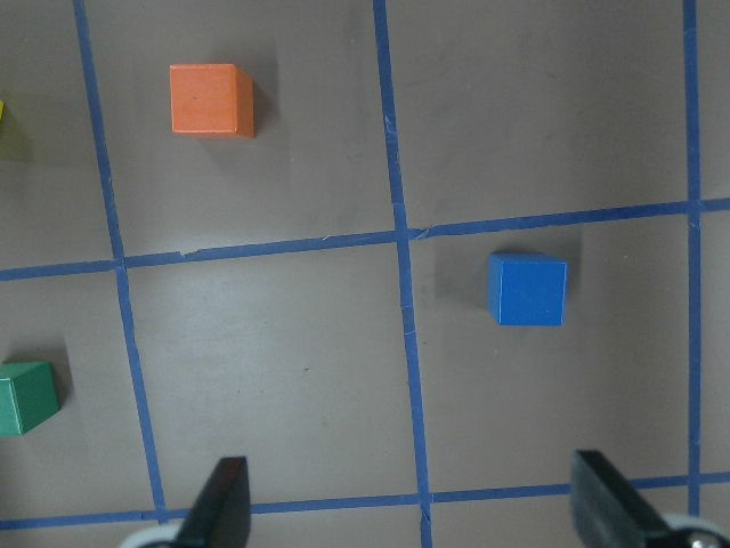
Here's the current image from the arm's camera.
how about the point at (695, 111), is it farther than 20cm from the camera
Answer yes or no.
yes

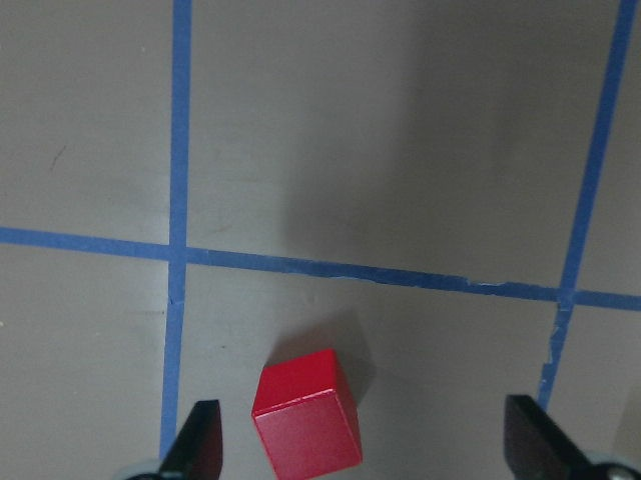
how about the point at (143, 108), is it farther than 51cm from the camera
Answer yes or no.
no

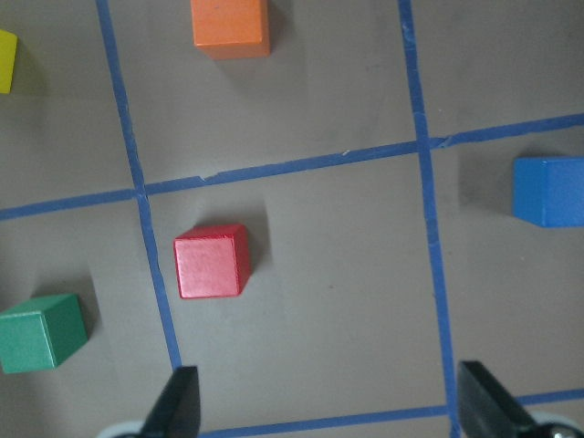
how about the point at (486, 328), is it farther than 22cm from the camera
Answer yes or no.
yes

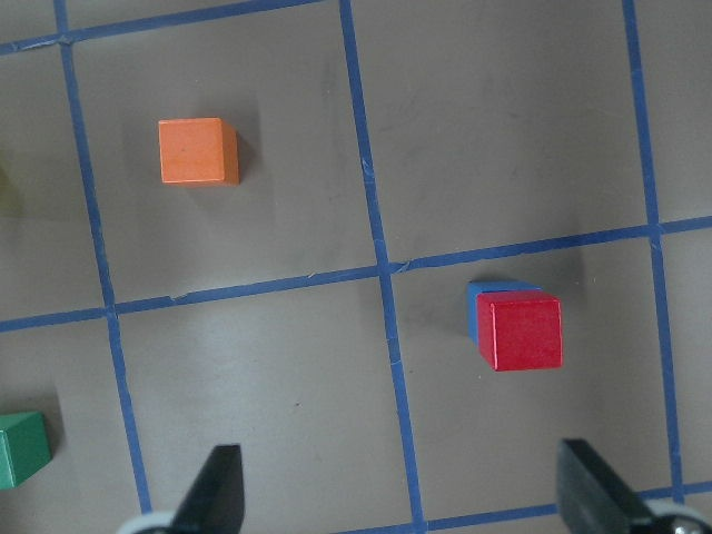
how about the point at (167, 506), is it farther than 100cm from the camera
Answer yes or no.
no

